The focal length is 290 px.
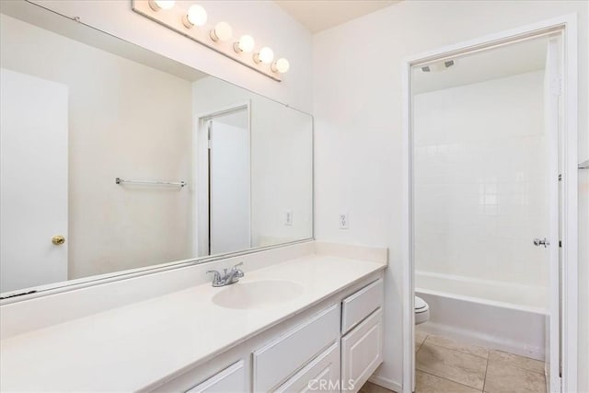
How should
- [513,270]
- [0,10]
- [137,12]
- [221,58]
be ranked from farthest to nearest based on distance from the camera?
[513,270] → [221,58] → [137,12] → [0,10]

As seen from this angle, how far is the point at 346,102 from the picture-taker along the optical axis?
2043mm

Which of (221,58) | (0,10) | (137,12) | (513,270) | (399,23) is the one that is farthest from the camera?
(513,270)

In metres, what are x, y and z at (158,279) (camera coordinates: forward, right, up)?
(1.21, -0.56, -0.34)

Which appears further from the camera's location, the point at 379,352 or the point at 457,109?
the point at 457,109

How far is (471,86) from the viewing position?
2.96m

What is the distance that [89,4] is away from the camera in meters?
1.06

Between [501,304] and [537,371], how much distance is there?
0.46 meters

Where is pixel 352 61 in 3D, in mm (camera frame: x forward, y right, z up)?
(2010, 400, 926)

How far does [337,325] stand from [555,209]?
48.9 inches

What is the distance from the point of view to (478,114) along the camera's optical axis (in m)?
2.94

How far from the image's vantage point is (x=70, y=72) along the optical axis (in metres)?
1.05

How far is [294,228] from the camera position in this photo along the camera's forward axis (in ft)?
6.72

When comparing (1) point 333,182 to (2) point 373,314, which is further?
(1) point 333,182

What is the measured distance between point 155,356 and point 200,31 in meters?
1.38

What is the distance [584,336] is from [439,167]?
6.92 feet

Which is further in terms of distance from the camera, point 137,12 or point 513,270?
point 513,270

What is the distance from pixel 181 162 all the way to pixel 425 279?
282cm

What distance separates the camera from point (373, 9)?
74.4 inches

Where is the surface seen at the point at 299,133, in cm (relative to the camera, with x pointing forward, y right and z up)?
(213, 4, 45)

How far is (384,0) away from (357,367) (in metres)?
2.12

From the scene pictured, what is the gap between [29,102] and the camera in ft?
3.10

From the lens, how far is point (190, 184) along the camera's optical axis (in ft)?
4.69
